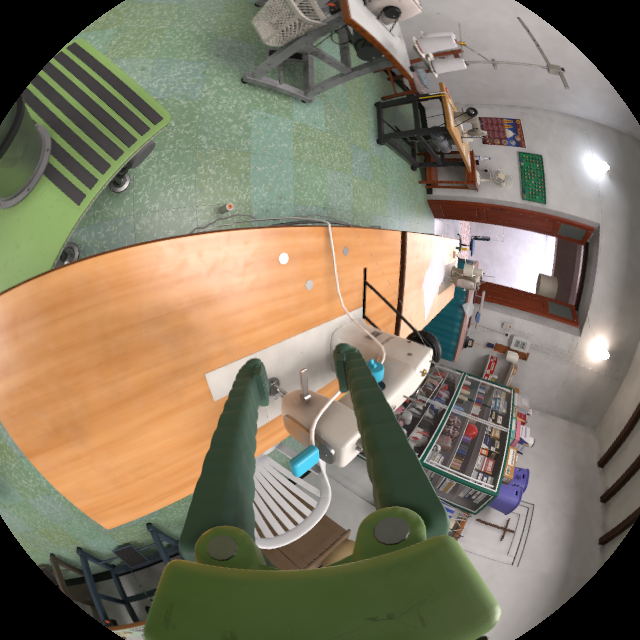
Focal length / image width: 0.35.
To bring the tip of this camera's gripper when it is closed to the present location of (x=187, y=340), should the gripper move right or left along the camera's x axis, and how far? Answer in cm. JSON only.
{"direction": "left", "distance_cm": 17.6}

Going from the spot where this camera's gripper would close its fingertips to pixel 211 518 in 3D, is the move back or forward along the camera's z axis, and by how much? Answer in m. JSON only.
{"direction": "back", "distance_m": 0.180}

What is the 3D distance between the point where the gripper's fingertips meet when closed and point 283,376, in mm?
245

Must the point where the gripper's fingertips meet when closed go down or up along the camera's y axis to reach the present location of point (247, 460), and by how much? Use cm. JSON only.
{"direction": "down", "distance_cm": 1.9}

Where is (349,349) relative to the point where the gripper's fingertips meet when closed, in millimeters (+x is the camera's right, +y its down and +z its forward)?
(48, -24, -10)

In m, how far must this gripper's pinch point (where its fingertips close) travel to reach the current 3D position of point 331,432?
0.127

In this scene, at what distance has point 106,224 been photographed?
0.563m

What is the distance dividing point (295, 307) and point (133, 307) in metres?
0.290

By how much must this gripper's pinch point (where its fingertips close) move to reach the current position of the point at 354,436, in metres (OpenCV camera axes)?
(0.067, 0.109, 0.055)

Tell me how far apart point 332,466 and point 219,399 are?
2.295 m

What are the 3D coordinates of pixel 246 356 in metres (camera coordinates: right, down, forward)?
(-0.129, 0.064, 0.379)

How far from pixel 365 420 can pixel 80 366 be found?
0.346m

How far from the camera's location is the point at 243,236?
0.321 meters

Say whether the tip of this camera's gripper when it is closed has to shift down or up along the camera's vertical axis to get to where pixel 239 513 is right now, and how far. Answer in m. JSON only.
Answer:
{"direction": "down", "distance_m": 0.017}

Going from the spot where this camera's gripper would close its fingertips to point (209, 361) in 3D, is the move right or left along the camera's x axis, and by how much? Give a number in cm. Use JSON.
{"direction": "left", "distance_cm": 15.7}

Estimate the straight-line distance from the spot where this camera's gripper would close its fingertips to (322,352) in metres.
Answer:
0.307

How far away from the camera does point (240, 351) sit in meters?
0.369

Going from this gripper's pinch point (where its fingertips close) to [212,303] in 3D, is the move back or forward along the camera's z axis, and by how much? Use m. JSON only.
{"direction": "forward", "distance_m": 0.085}

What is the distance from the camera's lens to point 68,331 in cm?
15.5

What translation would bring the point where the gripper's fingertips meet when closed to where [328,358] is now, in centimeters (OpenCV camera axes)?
(4.1, 4.3, 32.9)
